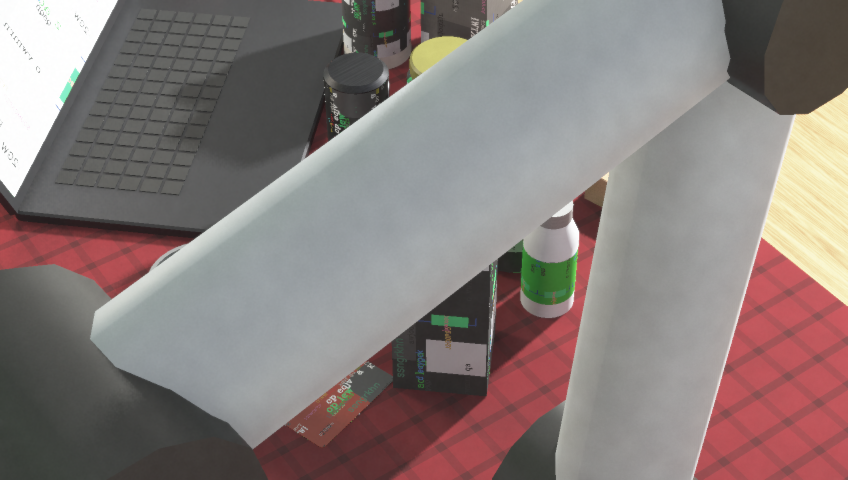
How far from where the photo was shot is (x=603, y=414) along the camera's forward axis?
2.666ft

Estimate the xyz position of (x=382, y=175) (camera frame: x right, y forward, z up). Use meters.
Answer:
(-0.016, 0.578, 0.025)

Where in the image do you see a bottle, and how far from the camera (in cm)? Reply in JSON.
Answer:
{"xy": [550, 265], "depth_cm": 114.1}

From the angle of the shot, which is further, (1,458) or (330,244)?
(330,244)

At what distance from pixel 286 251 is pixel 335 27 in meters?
0.908

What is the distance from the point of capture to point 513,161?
1.933ft

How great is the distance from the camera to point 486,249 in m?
0.598

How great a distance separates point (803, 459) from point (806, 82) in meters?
0.502

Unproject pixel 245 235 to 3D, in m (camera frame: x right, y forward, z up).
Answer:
(-0.069, 0.573, 0.002)

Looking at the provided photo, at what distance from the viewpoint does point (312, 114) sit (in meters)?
1.352

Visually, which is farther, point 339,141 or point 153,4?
point 153,4

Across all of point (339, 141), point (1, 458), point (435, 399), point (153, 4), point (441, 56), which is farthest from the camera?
point (153, 4)

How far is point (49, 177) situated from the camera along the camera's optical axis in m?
1.292

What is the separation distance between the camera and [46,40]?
4.423 feet

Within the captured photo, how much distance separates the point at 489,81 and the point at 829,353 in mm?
646

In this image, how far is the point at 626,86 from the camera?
0.604 m

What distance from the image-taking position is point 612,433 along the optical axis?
2.675 ft

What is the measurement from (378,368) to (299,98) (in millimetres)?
331
